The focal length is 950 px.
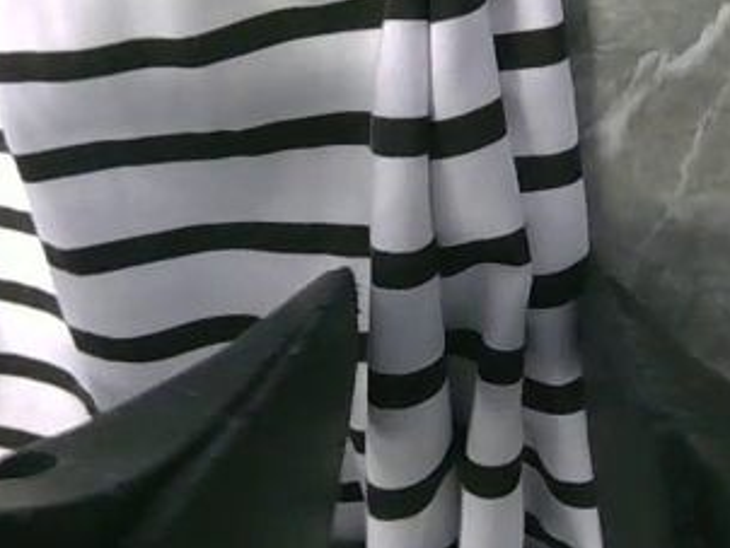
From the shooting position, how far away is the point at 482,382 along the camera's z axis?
5.71 inches

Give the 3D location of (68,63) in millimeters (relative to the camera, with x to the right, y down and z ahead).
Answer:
(-49, -35, 163)

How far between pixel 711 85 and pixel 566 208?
1.09 inches

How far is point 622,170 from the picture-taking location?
0.447 ft

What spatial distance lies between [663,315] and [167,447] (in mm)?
84

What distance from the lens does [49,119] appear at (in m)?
0.169

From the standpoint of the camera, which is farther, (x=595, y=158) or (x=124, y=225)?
(x=124, y=225)

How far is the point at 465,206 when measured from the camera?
0.133m

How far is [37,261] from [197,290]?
0.171 ft

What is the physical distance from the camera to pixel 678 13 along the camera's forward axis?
0.120 m

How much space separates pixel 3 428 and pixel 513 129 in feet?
0.517

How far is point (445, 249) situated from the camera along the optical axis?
13.7cm

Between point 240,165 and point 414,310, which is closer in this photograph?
point 414,310

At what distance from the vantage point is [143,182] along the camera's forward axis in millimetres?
170

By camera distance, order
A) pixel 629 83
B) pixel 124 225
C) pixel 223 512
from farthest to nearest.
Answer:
1. pixel 124 225
2. pixel 629 83
3. pixel 223 512

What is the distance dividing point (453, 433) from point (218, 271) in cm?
5.3

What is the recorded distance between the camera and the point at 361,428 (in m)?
0.161

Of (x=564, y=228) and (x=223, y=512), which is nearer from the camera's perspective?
(x=223, y=512)

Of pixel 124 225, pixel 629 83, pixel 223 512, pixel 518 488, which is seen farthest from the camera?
pixel 124 225

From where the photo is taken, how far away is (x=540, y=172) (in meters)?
0.135

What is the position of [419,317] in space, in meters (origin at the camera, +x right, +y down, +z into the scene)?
(0.008, 0.006, 0.139)

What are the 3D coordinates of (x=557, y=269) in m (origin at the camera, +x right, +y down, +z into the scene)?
(0.029, -0.001, 0.140)

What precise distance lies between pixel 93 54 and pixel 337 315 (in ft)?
0.216
